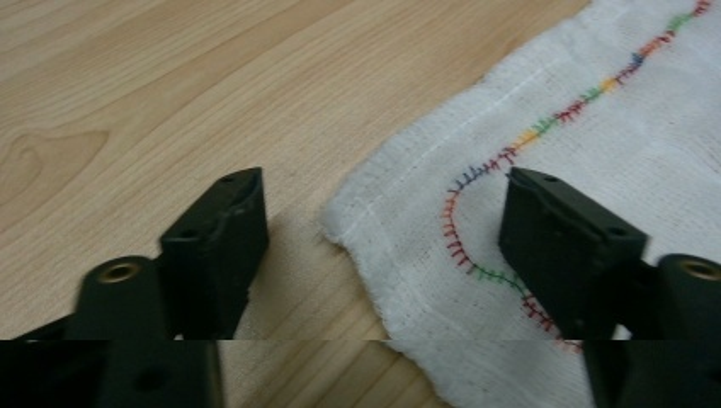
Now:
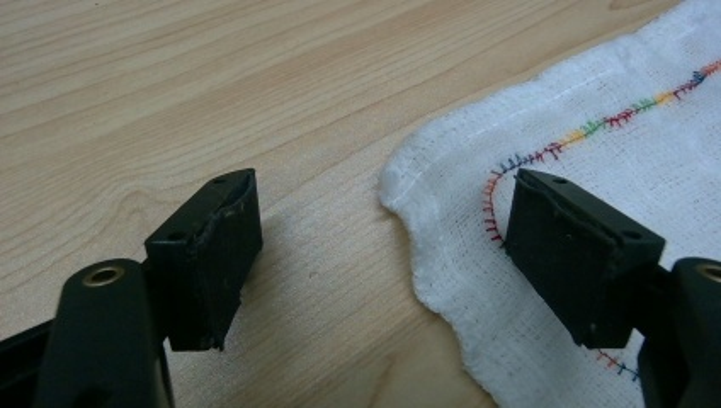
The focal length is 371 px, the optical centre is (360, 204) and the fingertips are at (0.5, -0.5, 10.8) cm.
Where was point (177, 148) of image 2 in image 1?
[61, 92]
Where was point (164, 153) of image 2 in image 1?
[48, 99]
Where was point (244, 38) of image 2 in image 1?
out of view
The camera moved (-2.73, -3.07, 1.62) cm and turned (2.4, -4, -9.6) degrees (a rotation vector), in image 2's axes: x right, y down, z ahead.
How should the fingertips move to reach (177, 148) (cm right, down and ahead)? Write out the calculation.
In image 1: (61, 92)
Lens distortion: small
Corrected for the turn = (61, 92) rotated by (-2.4, 4, 9.6) degrees = (125, 71)
Disparity in y = 71 - 148 = -77 px
Pixels from centre = 71 - 204 = -133 px
Depth = (focal length * move down - pixels from centre * move ahead) / disparity = (371 * (-3.07) - (-133) * 1.62) / (-77) = (-1138.97 - (-215.46)) / (-77) = -923.51 / (-77) = 12.0 cm
Right of the camera = (x - centre x) * depth / focal length = (177 - 360) * 12.0 / 371 = -5.9 cm
Down from the camera = (y - centre y) * depth / focal length = (148 - 204) * 12.0 / 371 = -1.8 cm
Offset = (right, down, depth) - fingertips = (-5.9, -1.8, 12.0) - (0.5, -0.5, 10.8) = (-6.4, -1.3, 1.2) cm
Would closing now pinch that exact spot? no
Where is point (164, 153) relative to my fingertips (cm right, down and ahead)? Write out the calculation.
In image 1: (48, 99)
Lens distortion: small
Corrected for the turn = (48, 99) rotated by (-2.4, 4, 9.6) degrees = (112, 75)
Disparity in y = 75 - 153 = -78 px
Pixels from centre = 75 - 204 = -129 px
Depth = (focal length * move down - pixels from centre * move ahead) / disparity = (371 * (-3.07) - (-129) * 1.62) / (-78) = (-1138.97 - (-208.98)) / (-78) = -929.99 / (-78) = 11.9 cm
Right of the camera = (x - centre x) * depth / focal length = (164 - 360) * 11.9 / 371 = -6.3 cm
Down from the camera = (y - centre y) * depth / focal length = (153 - 204) * 11.9 / 371 = -1.6 cm
Offset = (right, down, depth) - fingertips = (-6.3, -1.6, 11.9) - (0.5, -0.5, 10.8) = (-6.8, -1.1, 1.1) cm
Would closing now pinch that exact spot? no
